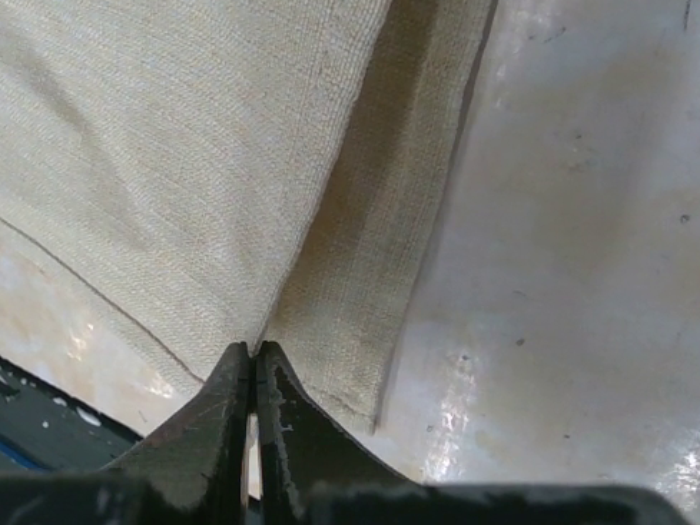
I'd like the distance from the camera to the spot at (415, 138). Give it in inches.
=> about 5.3 in
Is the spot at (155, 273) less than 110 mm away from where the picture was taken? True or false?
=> false
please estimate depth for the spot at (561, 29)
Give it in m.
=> about 0.113 m
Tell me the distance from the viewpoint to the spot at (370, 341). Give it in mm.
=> about 164 mm
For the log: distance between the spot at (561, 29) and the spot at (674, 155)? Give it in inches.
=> about 1.2 in
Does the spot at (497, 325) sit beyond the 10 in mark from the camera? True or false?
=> false
